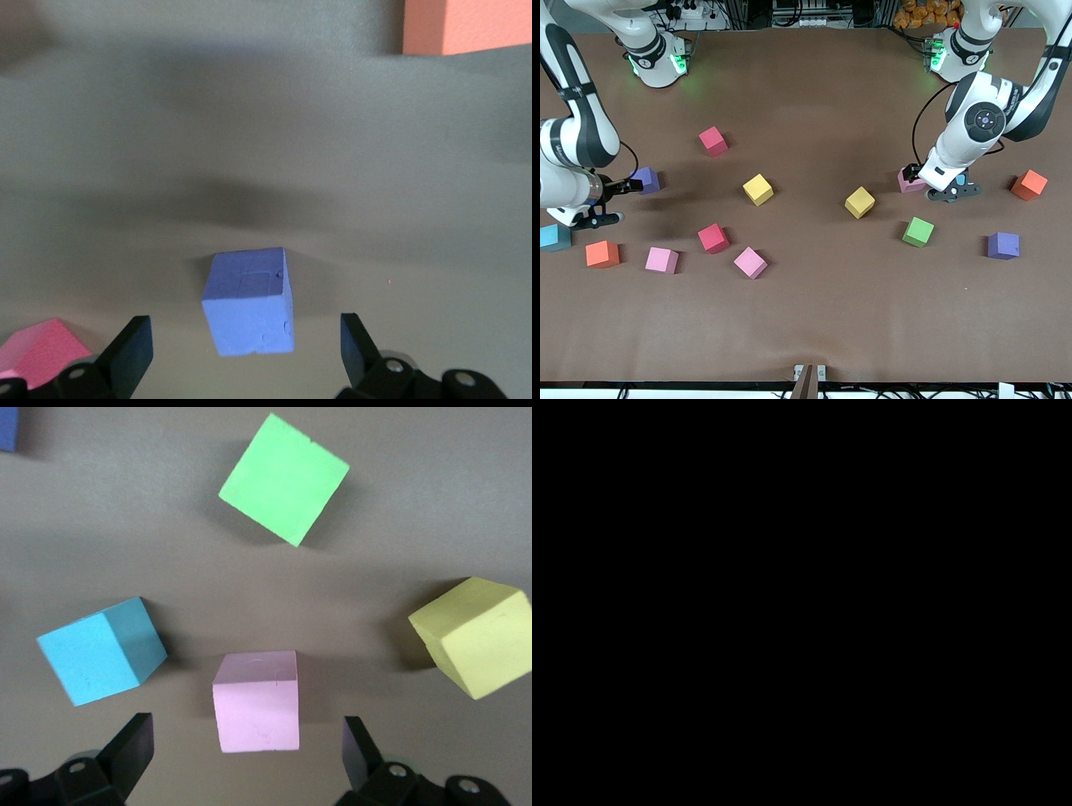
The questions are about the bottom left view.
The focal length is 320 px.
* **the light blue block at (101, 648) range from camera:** 234 mm
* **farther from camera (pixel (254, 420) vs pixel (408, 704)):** pixel (408, 704)
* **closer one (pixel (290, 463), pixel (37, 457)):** pixel (290, 463)
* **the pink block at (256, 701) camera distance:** 239 mm
